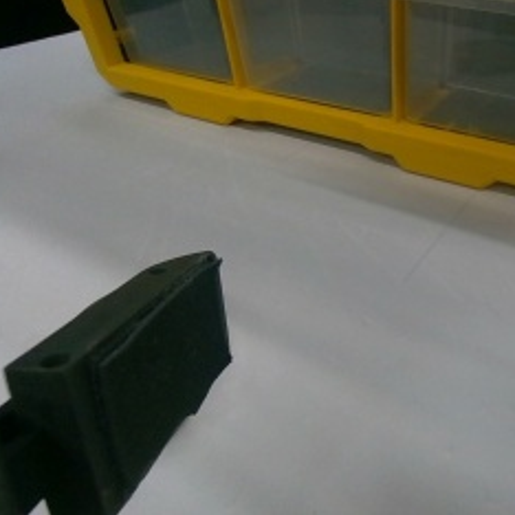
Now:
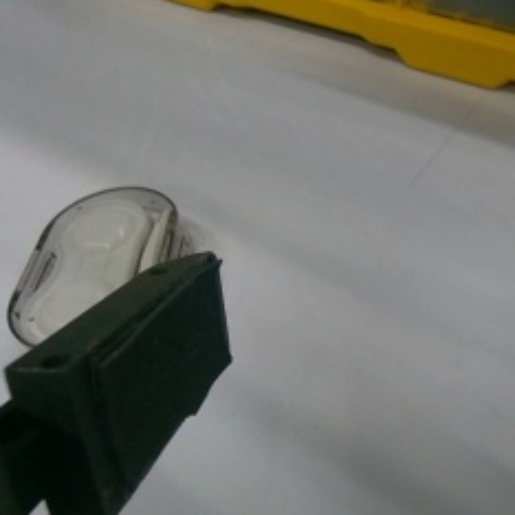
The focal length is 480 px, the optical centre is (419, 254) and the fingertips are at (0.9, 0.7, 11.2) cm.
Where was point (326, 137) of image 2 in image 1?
[329, 235]
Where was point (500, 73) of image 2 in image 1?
[487, 175]
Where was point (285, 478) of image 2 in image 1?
out of view
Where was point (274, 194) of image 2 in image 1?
[279, 288]
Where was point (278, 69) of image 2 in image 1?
[287, 175]
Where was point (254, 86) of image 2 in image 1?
[265, 191]
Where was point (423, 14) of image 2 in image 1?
[416, 126]
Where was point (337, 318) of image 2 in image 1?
[336, 404]
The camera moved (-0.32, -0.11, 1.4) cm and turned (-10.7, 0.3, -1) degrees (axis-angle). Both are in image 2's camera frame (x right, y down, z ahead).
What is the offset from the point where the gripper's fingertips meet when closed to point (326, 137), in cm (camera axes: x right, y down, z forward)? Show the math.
In image 1: (329, 235)
Lens distortion: small
With the camera's turn undone = (329, 235) rotated by (10.7, -0.3, 1) degrees = (325, 142)
Disparity in y = 142 - 137 = 5 px, too small to triangulate
Depth ≈ 21.5 cm
Right of the camera = (x - centre x) · depth / focal length = (326 - 419) · 21.5 / 480 = -4.2 cm
Down from the camera = (y - centre y) · depth / focal length = (137 - 254) · 21.5 / 480 = -5.2 cm
From the fingertips = (right, down, depth) - fingertips = (-4.2, -5.2, 21.5) - (0.9, 0.7, 11.2) = (-5.1, -5.9, 10.3) cm
Would closing now pinch that exact spot? no
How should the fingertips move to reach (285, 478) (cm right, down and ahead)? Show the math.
In image 1: out of view, so can't triangulate
Depth ≈ 11.9 cm
Right of the camera = (x - centre x) · depth / focal length = (285 - 419) · 11.9 / 480 = -3.3 cm
Down from the camera = (y - centre y) · depth / focal length = (478 - 254) · 11.9 / 480 = 5.6 cm
From the fingertips = (right, down, depth) - fingertips = (-3.3, 5.6, 11.9) - (0.9, 0.7, 11.2) = (-4.2, 4.9, 0.7) cm
Would closing now pinch that exact spot? no
